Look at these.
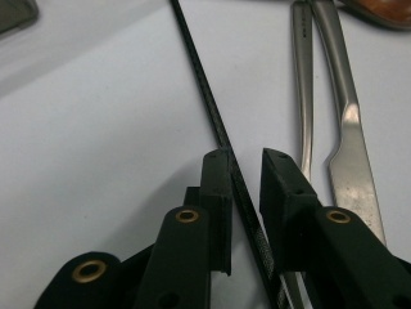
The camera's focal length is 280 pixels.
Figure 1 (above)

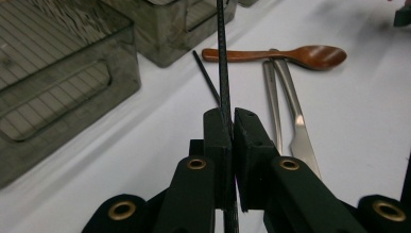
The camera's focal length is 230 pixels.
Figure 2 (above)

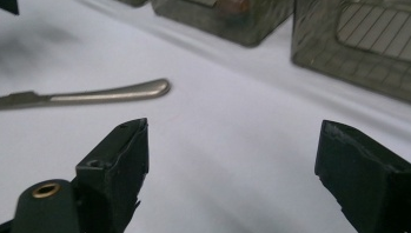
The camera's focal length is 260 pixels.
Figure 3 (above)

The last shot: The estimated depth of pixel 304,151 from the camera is one hundred fifty-seven millimetres.
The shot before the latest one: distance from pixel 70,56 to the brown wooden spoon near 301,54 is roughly two hundred fifty millimetres
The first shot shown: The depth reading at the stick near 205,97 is one hundred forty-two millimetres.
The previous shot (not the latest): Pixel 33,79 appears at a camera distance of one hundred forty-eight millimetres.
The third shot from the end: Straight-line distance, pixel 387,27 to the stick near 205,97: one hundred forty-eight millimetres.
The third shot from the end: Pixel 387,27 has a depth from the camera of one hundred eighty-eight millimetres.
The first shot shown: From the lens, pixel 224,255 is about seventy-eight millimetres away.
